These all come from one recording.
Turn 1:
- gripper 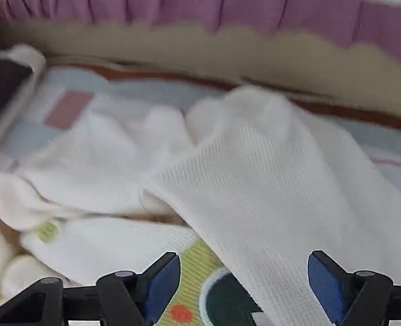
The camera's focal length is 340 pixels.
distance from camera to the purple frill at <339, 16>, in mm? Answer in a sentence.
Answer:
From the lens, the purple frill at <339, 16> is about 226 millimeters away.
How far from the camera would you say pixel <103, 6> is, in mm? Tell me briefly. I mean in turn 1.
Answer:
Pixel <103, 6> is at a depth of 352 millimeters.
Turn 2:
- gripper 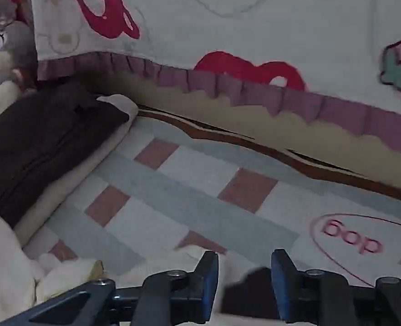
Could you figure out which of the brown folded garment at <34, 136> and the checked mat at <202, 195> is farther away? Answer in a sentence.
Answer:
When the brown folded garment at <34, 136> and the checked mat at <202, 195> are compared by camera distance, the farther is the brown folded garment.
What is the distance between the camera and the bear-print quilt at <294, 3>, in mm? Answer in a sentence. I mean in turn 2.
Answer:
From the lens, the bear-print quilt at <294, 3> is about 328 millimeters away.
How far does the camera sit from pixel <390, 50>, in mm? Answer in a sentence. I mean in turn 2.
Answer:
The estimated depth of pixel <390, 50> from the camera is 286 millimeters.
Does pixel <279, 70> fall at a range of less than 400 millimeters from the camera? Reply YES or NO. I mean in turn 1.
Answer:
YES
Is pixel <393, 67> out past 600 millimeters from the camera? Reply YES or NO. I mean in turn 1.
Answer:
NO
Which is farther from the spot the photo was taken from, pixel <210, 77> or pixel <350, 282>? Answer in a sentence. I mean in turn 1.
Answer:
Ranking pixel <210, 77> and pixel <350, 282> by depth, the farther comes out as pixel <210, 77>.
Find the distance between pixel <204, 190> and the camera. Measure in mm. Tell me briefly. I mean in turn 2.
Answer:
The camera is separated from pixel <204, 190> by 505 millimeters.
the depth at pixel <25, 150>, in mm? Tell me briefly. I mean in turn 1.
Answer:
From the lens, pixel <25, 150> is about 413 millimeters away.
